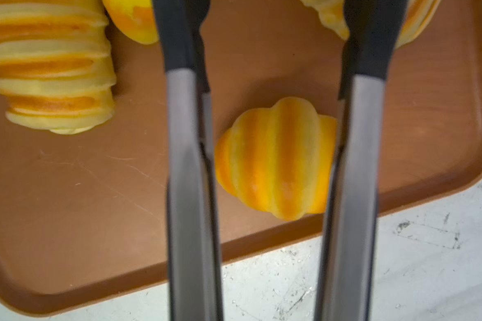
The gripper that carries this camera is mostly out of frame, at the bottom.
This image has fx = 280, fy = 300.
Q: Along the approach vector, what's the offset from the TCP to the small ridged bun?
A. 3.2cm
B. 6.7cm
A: B
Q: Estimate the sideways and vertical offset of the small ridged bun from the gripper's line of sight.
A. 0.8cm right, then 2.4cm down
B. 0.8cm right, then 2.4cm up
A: B
